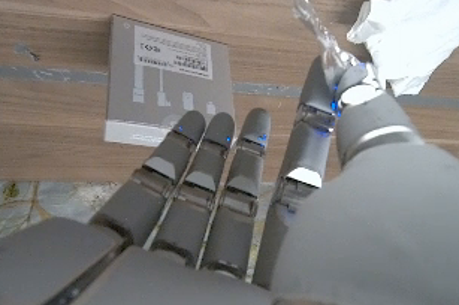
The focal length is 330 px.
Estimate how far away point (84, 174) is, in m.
0.54
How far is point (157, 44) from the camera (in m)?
0.29
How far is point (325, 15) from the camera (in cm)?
31.4
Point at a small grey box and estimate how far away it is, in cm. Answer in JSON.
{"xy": [171, 79], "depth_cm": 28.7}
